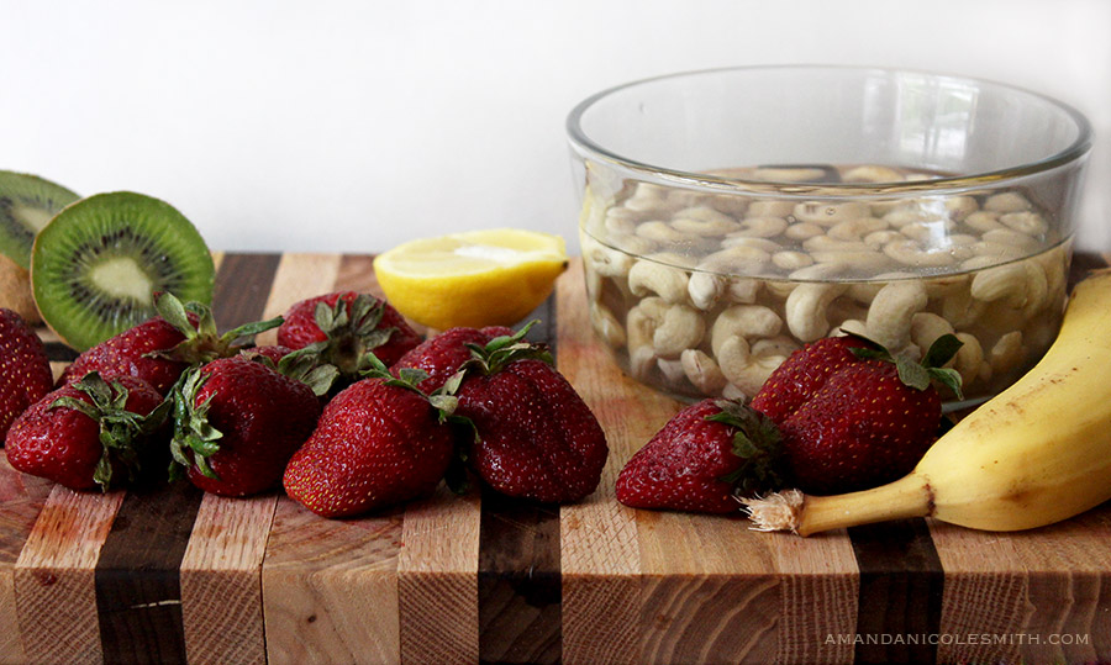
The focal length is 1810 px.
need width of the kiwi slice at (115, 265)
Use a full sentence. The true width of the kiwi slice at (115, 265) is 5.6 cm.
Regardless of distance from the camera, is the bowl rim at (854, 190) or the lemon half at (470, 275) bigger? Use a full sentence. In actual size, the bigger of the lemon half at (470, 275) and the bowl rim at (854, 190) is the bowl rim.
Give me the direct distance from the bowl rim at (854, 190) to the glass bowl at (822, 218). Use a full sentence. The 3D distance between the bowl rim at (854, 190) and the glass bowl at (822, 218) comes to 1.6 cm.
